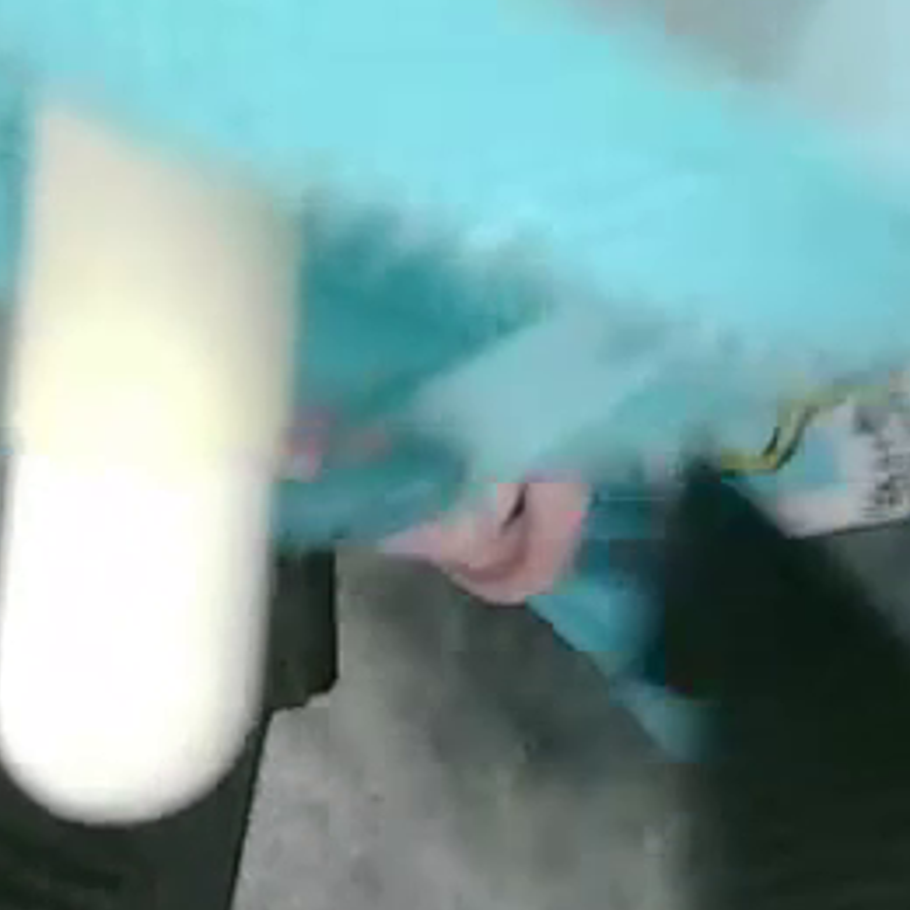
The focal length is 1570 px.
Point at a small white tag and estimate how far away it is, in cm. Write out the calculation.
Location: (904, 460)
Opposite edges: (834, 409), (889, 519)
Apparent size = sqrt((889 - 834)^2 + (519 - 409)^2) = 123 px
Physical size ≈ 1.1 cm
Depth = focal length * physical size / apparent size = 1570 * 1.1 / 123 = 14.0 cm
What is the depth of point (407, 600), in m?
0.14
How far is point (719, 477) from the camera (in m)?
0.13
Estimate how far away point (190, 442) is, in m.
0.07
